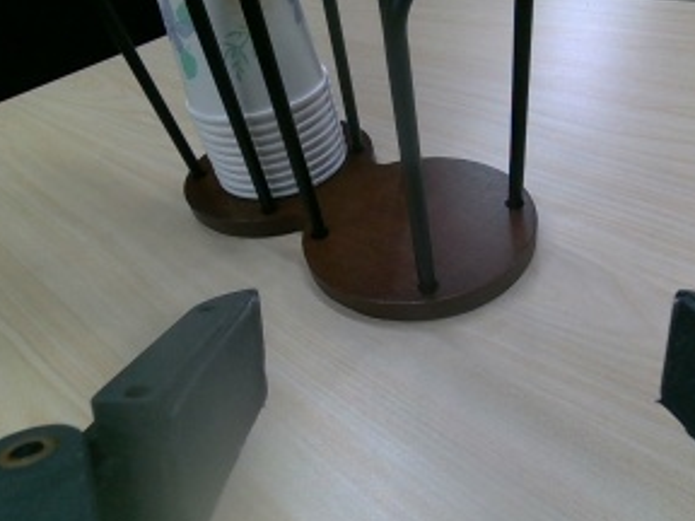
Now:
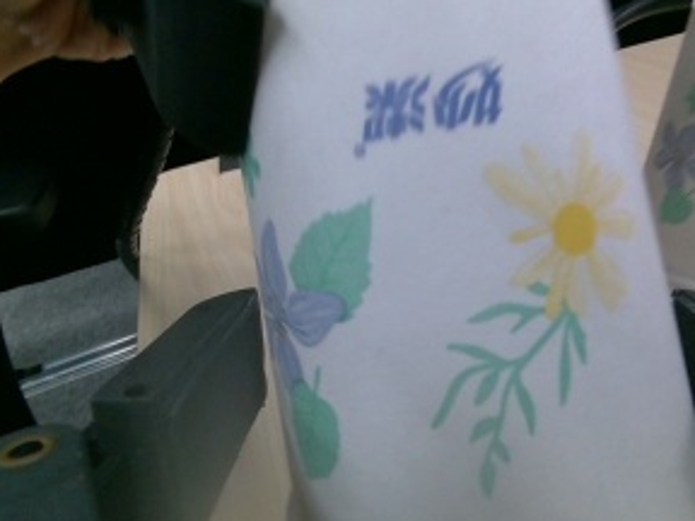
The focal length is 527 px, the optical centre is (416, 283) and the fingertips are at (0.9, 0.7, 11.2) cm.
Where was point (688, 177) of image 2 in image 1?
[181, 37]
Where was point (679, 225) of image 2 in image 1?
[195, 78]
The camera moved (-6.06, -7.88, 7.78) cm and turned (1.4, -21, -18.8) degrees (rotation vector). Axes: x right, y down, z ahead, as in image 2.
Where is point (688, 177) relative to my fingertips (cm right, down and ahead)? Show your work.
Match in image 1: (181, 37)
Lens distortion: small
Corrected for the turn = (181, 37) rotated by (-1.4, 21, 18.8) degrees = (467, 39)
Shift in x = 467 − 688 = -221 px
Pixels from centre = 467 − 416 = 51 px
Depth = (focal length × move right − pixels from centre × move ahead) / shift = (527 × (-6.06) − 51 × 7.78) / (-221) = (-3193.62 − 396.78) / (-221) = -3590.4 / (-221) = 16.2 cm
Right of the camera = (x − centre x) × depth / focal length = (688 − 416) × 16.2 / 527 = 8.4 cm
Down from the camera = (y − centre y) × depth / focal length = (177 − 283) × 16.2 / 527 = -3.3 cm
From the fingertips = (right, down, depth) − fingertips = (8.4, -3.3, 16.2) − (0.9, 0.7, 11.2) = (7.5, -4.0, 5.0) cm
Between the fingers? no
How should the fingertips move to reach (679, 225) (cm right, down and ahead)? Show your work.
Match in image 1: (195, 78)
Lens distortion: small
Corrected for the turn = (195, 78) rotated by (-1.4, 21, 18.8) degrees = (467, 78)
Shift in x = 467 − 679 = -212 px
Pixels from centre = 467 − 416 = 51 px
Depth = (focal length × move right − pixels from centre × move ahead) / shift = (527 × (-6.06) − 51 × 7.78) / (-212) = (-3193.62 − 396.78) / (-212) = -3590.4 / (-212) = 16.9 cm
Right of the camera = (x − centre x) × depth / focal length = (679 − 416) × 16.9 / 527 = 8.4 cm
Down from the camera = (y − centre y) × depth / focal length = (225 − 283) × 16.9 / 527 = -1.9 cm
From the fingertips = (right, down, depth) − fingertips = (8.4, -1.9, 16.9) − (0.9, 0.7, 11.2) = (7.5, -2.6, 5.7) cm
Between the fingers? no
